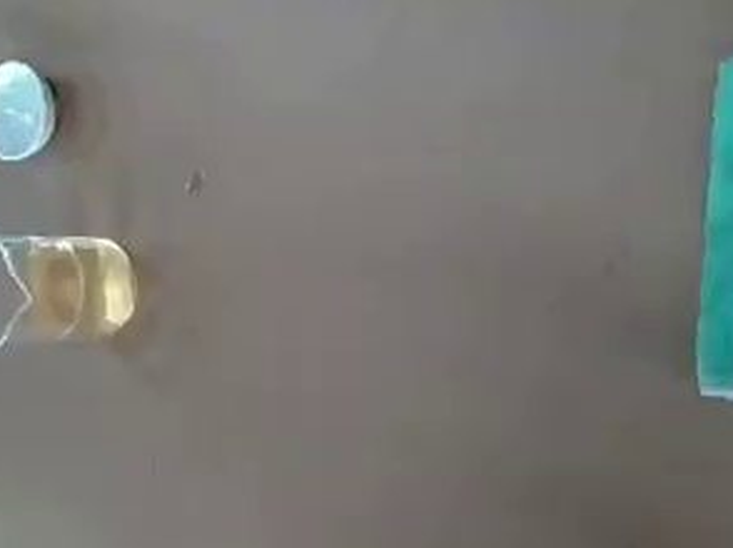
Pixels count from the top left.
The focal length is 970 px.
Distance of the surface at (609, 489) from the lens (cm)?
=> 46.5 centimeters
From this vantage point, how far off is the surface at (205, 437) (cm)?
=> 63.7 centimeters
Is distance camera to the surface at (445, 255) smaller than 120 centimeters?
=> Yes
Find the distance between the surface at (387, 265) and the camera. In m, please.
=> 0.547 meters
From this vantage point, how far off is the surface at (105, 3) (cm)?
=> 68.7 centimeters
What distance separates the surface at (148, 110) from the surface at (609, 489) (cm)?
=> 39.3 centimeters
